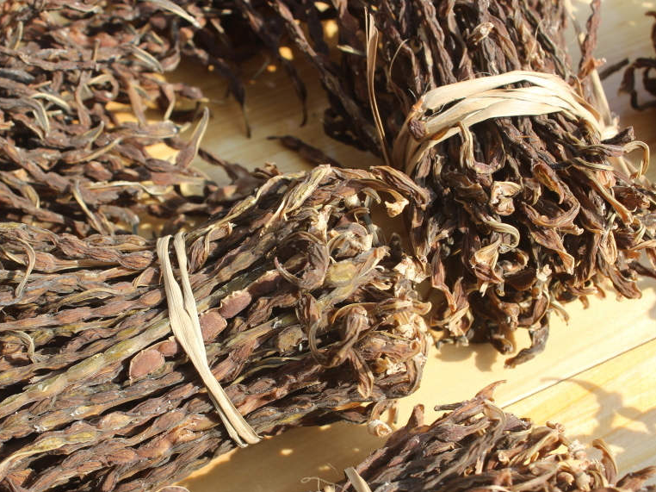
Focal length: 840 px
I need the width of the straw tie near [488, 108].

1.2 cm.

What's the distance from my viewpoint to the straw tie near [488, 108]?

23.0 cm.

